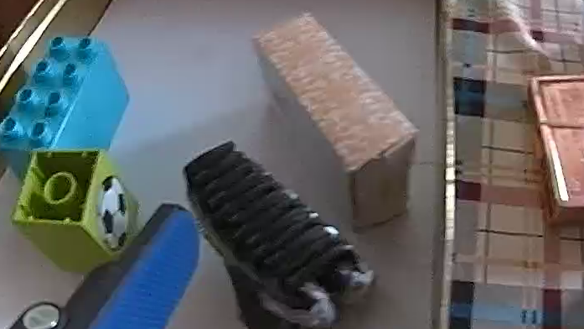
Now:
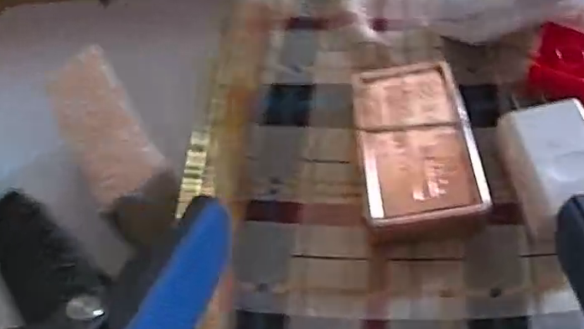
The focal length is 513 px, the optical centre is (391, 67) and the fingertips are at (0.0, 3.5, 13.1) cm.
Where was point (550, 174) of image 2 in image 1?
out of view
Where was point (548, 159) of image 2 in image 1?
out of view
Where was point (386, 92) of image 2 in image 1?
[561, 94]
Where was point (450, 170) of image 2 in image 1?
out of view
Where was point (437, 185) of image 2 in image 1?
out of view
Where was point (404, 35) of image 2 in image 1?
[560, 48]
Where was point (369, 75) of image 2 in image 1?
[545, 78]
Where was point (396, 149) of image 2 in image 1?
[575, 144]
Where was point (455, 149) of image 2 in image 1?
out of view
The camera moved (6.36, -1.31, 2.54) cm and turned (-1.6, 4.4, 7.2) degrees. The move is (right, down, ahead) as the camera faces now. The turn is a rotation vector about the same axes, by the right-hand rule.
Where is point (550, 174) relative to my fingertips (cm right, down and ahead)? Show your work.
Same point in image 1: out of view, so can't triangulate
Estimated depth ≈ 17.4 cm
Right of the camera ≈ 5.7 cm
Down from the camera ≈ 3.8 cm
Offset = (right, down, depth) - fingertips = (5.7, 3.8, 17.4) - (0.0, 3.5, 13.1) = (5.7, 0.3, 4.3) cm
If I closed now, would that point be between the fingertips? no
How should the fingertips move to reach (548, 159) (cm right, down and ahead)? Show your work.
Same point in image 1: out of view, so can't triangulate
Estimated depth ≈ 17.8 cm
Right of the camera ≈ 5.7 cm
Down from the camera ≈ 3.3 cm
Offset = (right, down, depth) - fingertips = (5.7, 3.3, 17.8) - (0.0, 3.5, 13.1) = (5.7, -0.2, 4.7) cm
If I closed now, would that point be between the fingertips? no
